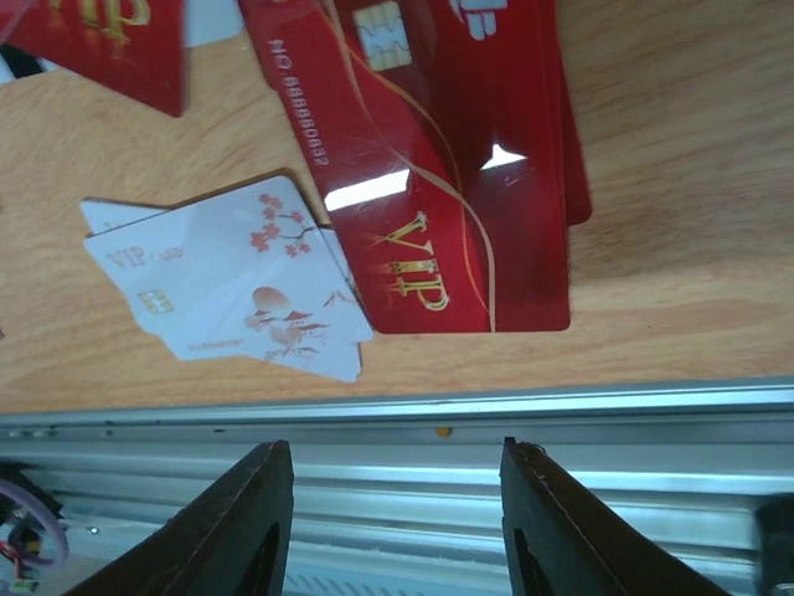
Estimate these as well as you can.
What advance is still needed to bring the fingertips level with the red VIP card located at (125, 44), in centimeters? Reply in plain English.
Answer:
5.0 centimeters ahead.
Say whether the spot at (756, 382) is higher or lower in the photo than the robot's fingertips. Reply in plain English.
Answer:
In the photo, the spot at (756, 382) appears higher than the robot's fingertips.
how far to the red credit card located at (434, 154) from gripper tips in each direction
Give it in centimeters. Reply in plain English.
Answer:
About 0.8 centimeters right, 5.4 centimeters up and 3.5 centimeters forward.
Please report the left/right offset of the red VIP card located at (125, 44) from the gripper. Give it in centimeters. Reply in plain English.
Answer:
My estimate is 6.1 centimeters left.
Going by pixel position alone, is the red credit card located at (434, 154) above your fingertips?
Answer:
Yes.
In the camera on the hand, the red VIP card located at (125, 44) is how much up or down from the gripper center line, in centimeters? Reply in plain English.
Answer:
Offset is 7.5 centimeters up.
